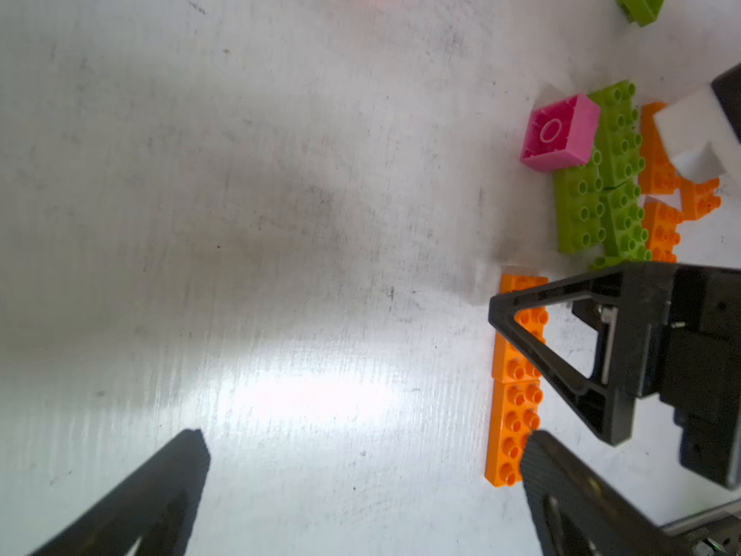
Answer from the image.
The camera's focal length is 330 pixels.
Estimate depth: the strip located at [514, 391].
Approximately 20.4cm.
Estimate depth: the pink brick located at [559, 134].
Approximately 18.7cm.
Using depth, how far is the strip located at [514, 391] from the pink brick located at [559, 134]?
They're about 14.5cm apart.
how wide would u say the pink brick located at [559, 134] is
Just about 3.8cm.
